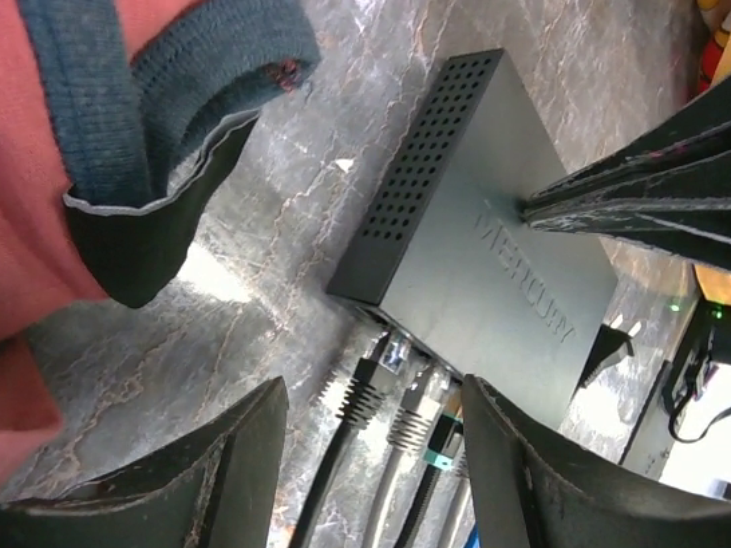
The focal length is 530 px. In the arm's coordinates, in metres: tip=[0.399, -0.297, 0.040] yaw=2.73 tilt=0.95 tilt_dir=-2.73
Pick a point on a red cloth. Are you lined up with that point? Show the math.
Red cloth: pixel (12, 268)
Spot straight below the gripper: (304, 363)
Error right in the picture ≈ -0.080 m
Error up in the picture ≈ 0.043 m
Picture right, in the arm's axes = (cos(yaw), sin(yaw)) = (cos(2.73), sin(2.73)) = (-0.916, 0.400)
Picture up, in the arm's axes = (-sin(yaw), cos(yaw)) = (-0.400, -0.916)
Move = error right · picture right + error up · picture up = -0.080 · (-0.916, 0.400) + 0.043 · (-0.400, -0.916) = (0.056, -0.071) m
Goal = tip + move = (0.399, -0.297) + (0.056, -0.071) = (0.455, -0.368) m
Distance to move = √(0.056² + (-0.071)²) = 0.090 m
Lined up (within 0.02 m)? 0.090 ≥ 0.02, so no
